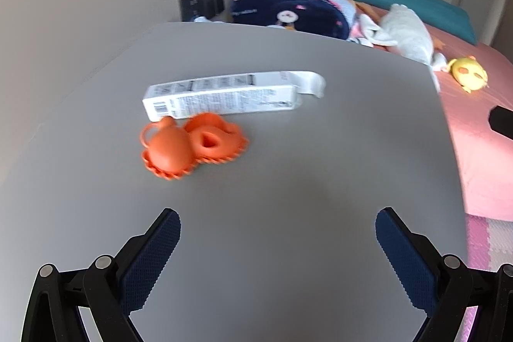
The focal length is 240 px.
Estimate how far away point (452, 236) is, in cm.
14.4
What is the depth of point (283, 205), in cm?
16.2
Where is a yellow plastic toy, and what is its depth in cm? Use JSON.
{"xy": [470, 74], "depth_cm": 77.5}
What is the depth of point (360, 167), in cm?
18.5
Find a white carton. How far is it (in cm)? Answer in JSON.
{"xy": [253, 92], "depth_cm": 20.6}
